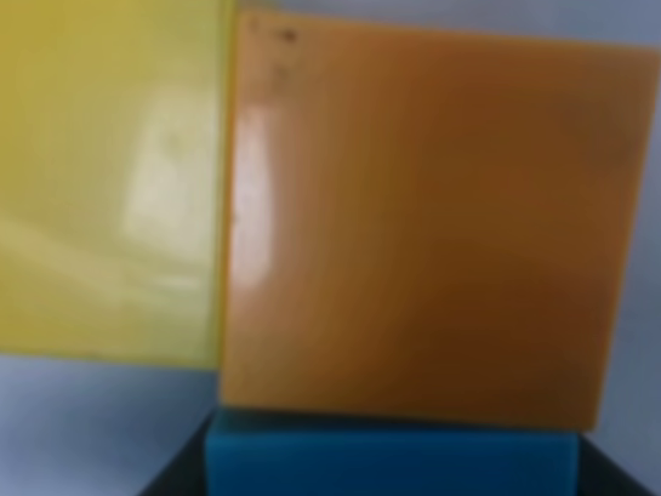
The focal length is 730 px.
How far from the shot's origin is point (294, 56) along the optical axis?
73mm

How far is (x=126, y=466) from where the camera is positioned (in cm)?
11.1

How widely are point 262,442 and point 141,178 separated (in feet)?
0.104

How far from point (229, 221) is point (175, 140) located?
10mm

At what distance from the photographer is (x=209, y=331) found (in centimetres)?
8.1

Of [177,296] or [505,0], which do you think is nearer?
[177,296]

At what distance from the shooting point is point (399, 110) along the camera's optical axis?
0.074 metres

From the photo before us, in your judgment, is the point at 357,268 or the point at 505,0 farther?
the point at 505,0

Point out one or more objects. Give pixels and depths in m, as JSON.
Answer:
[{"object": "light blue cube", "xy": [392, 485], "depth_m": 0.083}, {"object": "orange cube", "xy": [436, 217], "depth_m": 0.077}, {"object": "yellow cube", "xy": [84, 158], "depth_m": 0.079}]

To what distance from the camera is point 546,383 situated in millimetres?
81

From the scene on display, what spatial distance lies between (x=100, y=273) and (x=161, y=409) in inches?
1.69

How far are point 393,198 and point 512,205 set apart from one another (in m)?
0.013

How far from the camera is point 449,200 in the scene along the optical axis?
0.251 feet

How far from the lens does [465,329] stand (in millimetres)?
79

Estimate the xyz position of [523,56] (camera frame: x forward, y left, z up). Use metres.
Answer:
(0.072, -0.019, 0.019)

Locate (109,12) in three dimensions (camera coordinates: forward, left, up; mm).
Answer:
(76, 23, 24)

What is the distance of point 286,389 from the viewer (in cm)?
8.1
